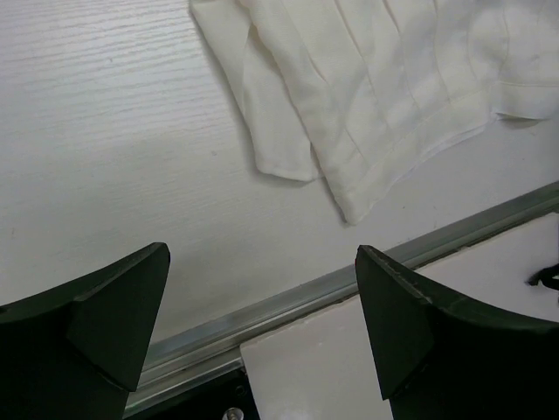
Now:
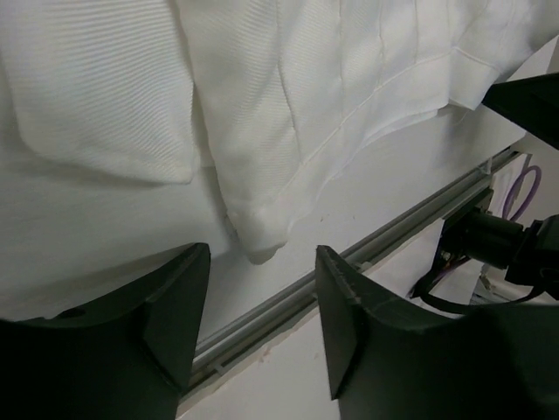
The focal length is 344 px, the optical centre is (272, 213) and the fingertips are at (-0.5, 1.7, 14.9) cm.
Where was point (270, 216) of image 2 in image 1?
[355, 197]
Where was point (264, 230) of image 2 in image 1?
[353, 206]
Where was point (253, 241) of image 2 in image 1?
[349, 212]
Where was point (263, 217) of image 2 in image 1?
[351, 198]
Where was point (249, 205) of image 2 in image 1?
[342, 191]
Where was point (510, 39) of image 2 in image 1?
[551, 63]
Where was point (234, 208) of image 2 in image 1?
[337, 196]
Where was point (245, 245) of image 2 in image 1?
[345, 215]
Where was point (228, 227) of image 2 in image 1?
[336, 206]
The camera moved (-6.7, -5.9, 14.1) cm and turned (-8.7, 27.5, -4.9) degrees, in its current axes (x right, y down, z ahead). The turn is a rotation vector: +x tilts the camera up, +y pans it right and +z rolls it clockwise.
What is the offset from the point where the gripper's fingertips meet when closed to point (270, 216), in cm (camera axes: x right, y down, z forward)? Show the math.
In image 1: (355, 197)
Lens distortion: small
With the camera's turn undone = (355, 197) rotated by (8.7, -27.5, 4.9) degrees = (190, 143)
Disparity in x = 190 − 270 = -80 px
Pixels from centre = 190 − 272 = -82 px
Depth = (focal length × move right − pixels from centre × move ahead) / disparity = (344 × (-6.7) − (-82) × 14.1) / (-80) = (-2304.8 − (-1156.2)) / (-80) = -1148.6 / (-80) = 14.4 cm
Right of the camera = (x − centre x) × depth / focal length = (270 − 272) × 14.4 / 344 = -0.1 cm
Down from the camera = (y − centre y) × depth / focal length = (216 − 213) × 14.4 / 344 = 0.1 cm
Offset = (right, down, depth) − fingertips = (-0.1, 0.1, 14.4) − (-0.5, 1.7, 14.9) = (0.4, -1.6, -0.5) cm
Is that point where the fingertips would close? maybe
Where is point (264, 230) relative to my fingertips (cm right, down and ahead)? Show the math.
In image 1: (353, 206)
Lens distortion: small
With the camera's turn undone = (353, 206) rotated by (8.7, -27.5, 4.9) degrees = (187, 152)
Disparity in y = 152 − 230 = -78 px
Pixels from centre = 152 − 213 = -61 px
Depth = (focal length × move down − pixels from centre × move ahead) / disparity = (344 × (-5.9) − (-61) × 14.1) / (-78) = (-2029.6 − (-860.1)) / (-78) = -1169.5 / (-78) = 15.0 cm
Right of the camera = (x − centre x) × depth / focal length = (264 − 272) × 15.0 / 344 = -0.3 cm
Down from the camera = (y − centre y) × depth / focal length = (230 − 213) × 15.0 / 344 = 0.7 cm
Offset = (right, down, depth) − fingertips = (-0.3, 0.7, 15.0) − (-0.5, 1.7, 14.9) = (0.2, -1.0, 0.1) cm
Is that point where the fingertips would close? maybe
